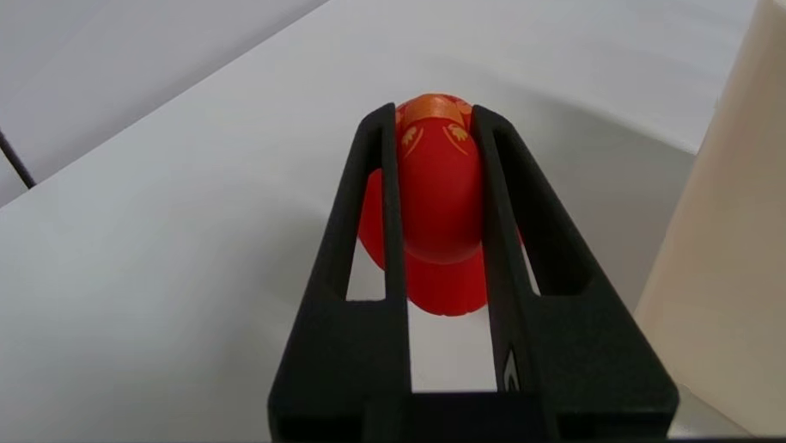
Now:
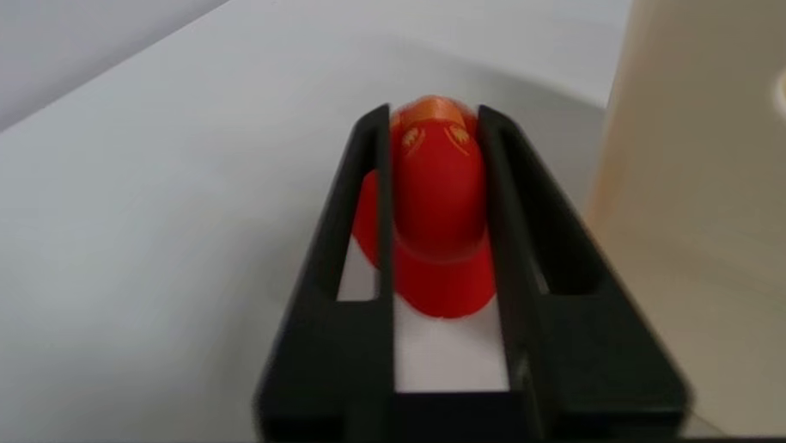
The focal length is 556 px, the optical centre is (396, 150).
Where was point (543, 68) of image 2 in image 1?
[600, 99]
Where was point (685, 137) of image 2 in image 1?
[769, 203]
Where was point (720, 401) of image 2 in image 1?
[782, 430]
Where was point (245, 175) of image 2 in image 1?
[325, 197]
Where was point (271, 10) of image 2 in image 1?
[336, 33]
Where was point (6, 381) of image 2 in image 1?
[128, 382]
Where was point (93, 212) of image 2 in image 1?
[188, 227]
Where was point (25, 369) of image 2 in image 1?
[143, 372]
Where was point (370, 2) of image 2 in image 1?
[430, 27]
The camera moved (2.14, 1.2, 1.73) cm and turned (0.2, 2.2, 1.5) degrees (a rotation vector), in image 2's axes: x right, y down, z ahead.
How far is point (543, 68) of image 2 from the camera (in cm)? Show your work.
In image 1: (600, 99)
Lens distortion: small
Without the rotation = (600, 99) rotated by (-0.2, -2.2, -1.5) degrees = (575, 97)
Shift in x = 575 - 543 = 32 px
Pixels from centre = 575 - 396 = 179 px
Depth = (focal length · move right - pixels from centre · move ahead) / shift = (556 · 2.14 - 179 · 1.73) / 32 = (1189.84 - 309.67) / 32 = 880.17 / 32 = 27.5 cm
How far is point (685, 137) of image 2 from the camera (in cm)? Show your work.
In image 1: (769, 203)
Lens distortion: small
Without the rotation = (769, 203) rotated by (-0.2, -2.2, -1.5) degrees = (740, 194)
Shift in y = 194 - 137 = 57 px
Pixels from centre = 194 - 150 = 44 px
Depth = (focal length · move down - pixels from centre · move ahead) / shift = (556 · 1.2 - 44 · 1.73) / 57 = (667.2 - 76.12) / 57 = 591.08 / 57 = 10.4 cm
